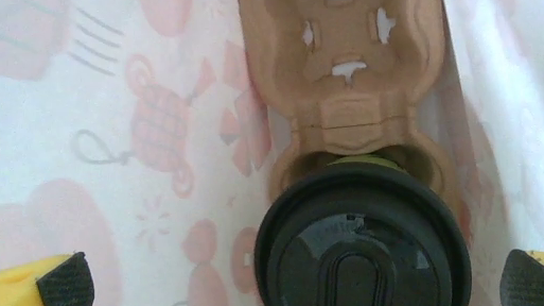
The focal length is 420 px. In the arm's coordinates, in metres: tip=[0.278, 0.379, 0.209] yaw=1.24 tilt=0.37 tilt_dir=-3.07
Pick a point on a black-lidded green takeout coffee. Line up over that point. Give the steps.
Black-lidded green takeout coffee: pixel (363, 264)
Where the gripper would land: (322, 184)
Offset right in the picture ≈ 0.016 m
Offset up in the picture ≈ -0.028 m
Picture right, in the arm's axes = (cos(yaw), sin(yaw)) = (cos(1.24), sin(1.24)) = (0.325, 0.946)
Picture up, in the arm's axes = (-sin(yaw), cos(yaw)) = (-0.946, 0.325)
Move = offset right · picture right + offset up · picture up = 0.016 · (0.325, 0.946) + (-0.028) · (-0.946, 0.325) = (0.032, 0.006) m
Target = tip + move = (0.278, 0.379) + (0.032, 0.006) = (0.310, 0.385) m
Distance to move = √(0.032² + 0.006²) = 0.033 m
Lined up already (within 0.02 m)? 0.033 ≥ 0.02, so no
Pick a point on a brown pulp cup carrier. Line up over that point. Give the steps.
Brown pulp cup carrier: pixel (306, 31)
Where the gripper would land: (322, 184)
Offset right in the picture ≈ -0.018 m
Offset up in the picture ≈ 0.068 m
Picture right, in the arm's axes = (cos(yaw), sin(yaw)) = (cos(1.24), sin(1.24)) = (0.325, 0.946)
Picture up, in the arm's axes = (-sin(yaw), cos(yaw)) = (-0.946, 0.325)
Move = offset right · picture right + offset up · picture up = -0.018 · (0.325, 0.946) + 0.068 · (-0.946, 0.325) = (-0.070, 0.005) m
Target = tip + move = (0.278, 0.379) + (-0.070, 0.005) = (0.208, 0.384) m
Distance to move = √((-0.070)² + 0.005²) = 0.070 m
Lined up already (within 0.02 m)? 0.070 ≥ 0.02, so no
